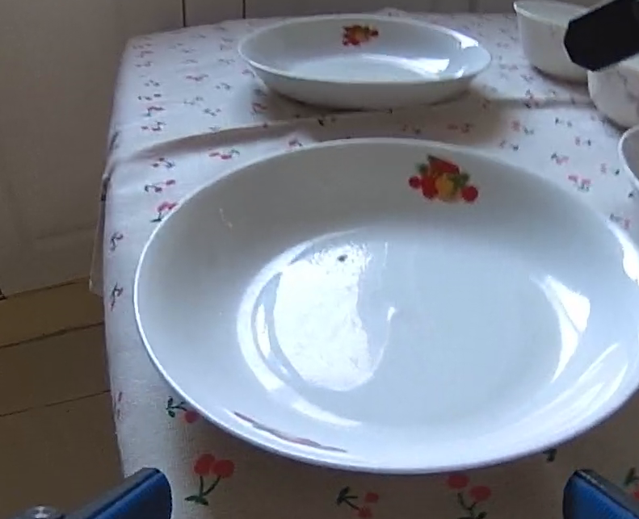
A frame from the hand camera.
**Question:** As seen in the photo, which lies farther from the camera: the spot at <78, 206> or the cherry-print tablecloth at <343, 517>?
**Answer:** It would be the spot at <78, 206>.

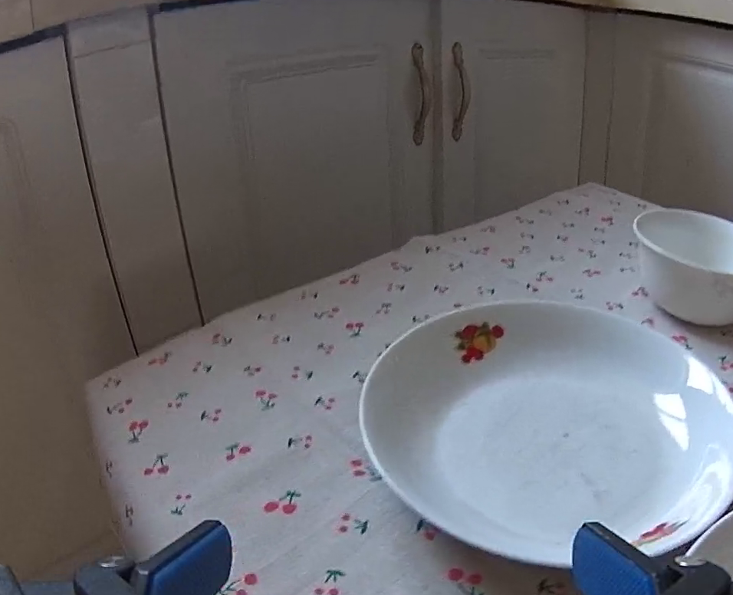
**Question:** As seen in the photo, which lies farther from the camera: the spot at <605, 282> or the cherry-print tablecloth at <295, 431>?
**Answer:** It would be the spot at <605, 282>.

